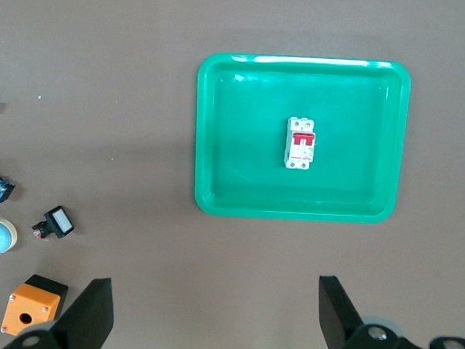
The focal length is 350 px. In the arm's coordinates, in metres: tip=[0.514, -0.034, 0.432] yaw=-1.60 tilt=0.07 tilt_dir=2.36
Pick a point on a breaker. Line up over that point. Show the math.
Breaker: at (301, 142)
Where the gripper would land: (242, 147)
Gap right in the picture ≈ 0.091 m
Gap up in the picture ≈ 0.017 m
Picture right, in the arm's axes = (cos(yaw), sin(yaw)) = (cos(-1.60), sin(-1.60)) = (-0.029, -1.000)
Picture up, in the arm's axes = (-sin(yaw), cos(yaw)) = (1.000, -0.029)
Move = gap right × picture right + gap up × picture up = 0.091 × (-0.029, -1.000) + 0.017 × (1.000, -0.029) = (0.014, -0.091) m
New position = tip + move = (0.514, -0.034) + (0.014, -0.091) = (0.528, -0.125) m
Distance to move = √(0.014² + (-0.091)²) = 0.092 m
Lined up already (within 0.02 m)? 0.092 ≥ 0.02, so no
